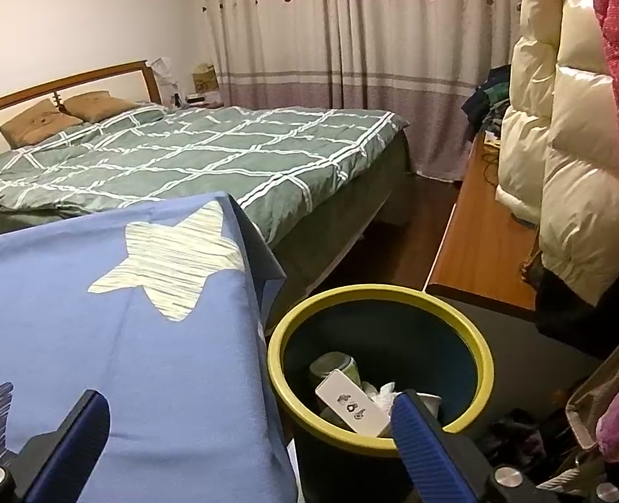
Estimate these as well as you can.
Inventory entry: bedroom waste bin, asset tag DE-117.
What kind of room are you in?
I'm in a bedroom.
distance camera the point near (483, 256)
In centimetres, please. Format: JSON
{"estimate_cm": 79.1}
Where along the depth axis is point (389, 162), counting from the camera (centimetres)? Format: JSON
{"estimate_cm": 195.0}
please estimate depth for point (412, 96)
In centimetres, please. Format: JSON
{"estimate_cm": 275.1}
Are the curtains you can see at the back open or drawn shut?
The curtains are drawn shut.
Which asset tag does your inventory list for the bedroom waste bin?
The bedroom waste bin is listed with asset tag DE-117.
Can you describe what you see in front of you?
A bed with a green, white-striped cover and brown pillows stands near long closed curtains. Closer to me are a blue cloth with a pale star on it and a dark bin with a yellow rim holding some discarded items. On the right, a shiny cream padded jacket hangs beside a brown wooden surface.
